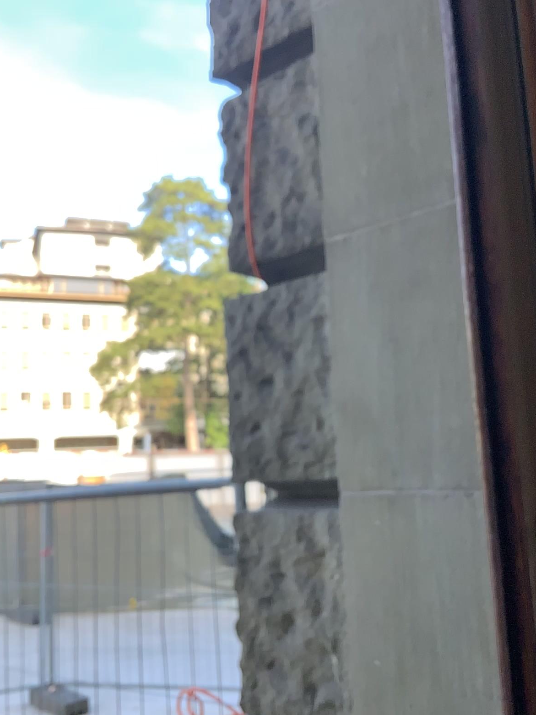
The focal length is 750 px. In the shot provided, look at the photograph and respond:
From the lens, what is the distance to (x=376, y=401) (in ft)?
4.56

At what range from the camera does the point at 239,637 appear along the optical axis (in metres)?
1.69

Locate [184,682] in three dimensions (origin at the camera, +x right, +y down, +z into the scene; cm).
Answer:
(-24, 95, 218)

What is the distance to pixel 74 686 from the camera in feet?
7.89

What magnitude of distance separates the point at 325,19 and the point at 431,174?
0.47 meters

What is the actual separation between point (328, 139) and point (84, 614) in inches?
68.3

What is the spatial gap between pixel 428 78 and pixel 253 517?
1.01m

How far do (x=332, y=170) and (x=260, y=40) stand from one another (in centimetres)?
50

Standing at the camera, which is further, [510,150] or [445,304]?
[445,304]

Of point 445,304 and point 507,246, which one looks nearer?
point 507,246

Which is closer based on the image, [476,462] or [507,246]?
[507,246]

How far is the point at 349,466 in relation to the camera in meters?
1.43

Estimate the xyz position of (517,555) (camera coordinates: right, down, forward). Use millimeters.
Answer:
(329, 261, 976)

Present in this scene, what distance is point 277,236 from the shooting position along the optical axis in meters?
1.72

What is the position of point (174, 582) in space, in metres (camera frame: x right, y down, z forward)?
(-0.28, 0.68, 2.26)

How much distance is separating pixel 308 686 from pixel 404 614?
0.37m

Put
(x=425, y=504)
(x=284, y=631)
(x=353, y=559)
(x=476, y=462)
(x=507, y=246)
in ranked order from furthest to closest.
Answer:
(x=284, y=631), (x=353, y=559), (x=425, y=504), (x=476, y=462), (x=507, y=246)

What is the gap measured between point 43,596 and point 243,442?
4.13 ft

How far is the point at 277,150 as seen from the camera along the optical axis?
1.74 meters

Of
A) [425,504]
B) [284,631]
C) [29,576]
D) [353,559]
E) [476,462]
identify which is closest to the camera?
[476,462]

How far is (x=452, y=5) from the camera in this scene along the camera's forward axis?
1.12 metres

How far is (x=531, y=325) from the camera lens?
1.06 m

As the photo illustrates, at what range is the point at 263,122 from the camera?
5.84 ft
